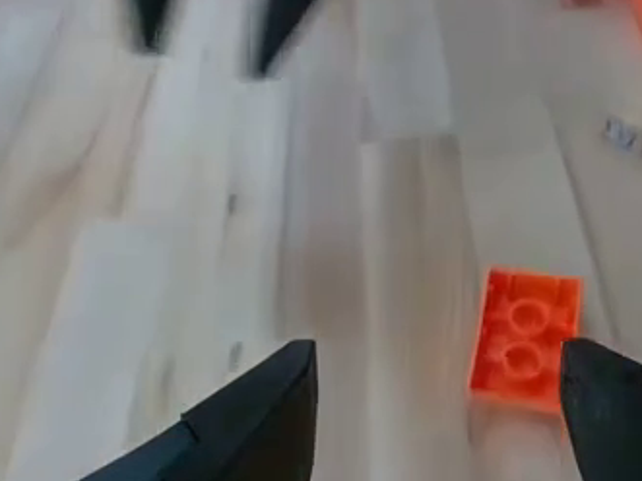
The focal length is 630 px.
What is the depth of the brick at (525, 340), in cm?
22.0
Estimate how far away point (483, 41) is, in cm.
32.3
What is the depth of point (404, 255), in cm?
25.3
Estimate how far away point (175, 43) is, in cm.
35.7
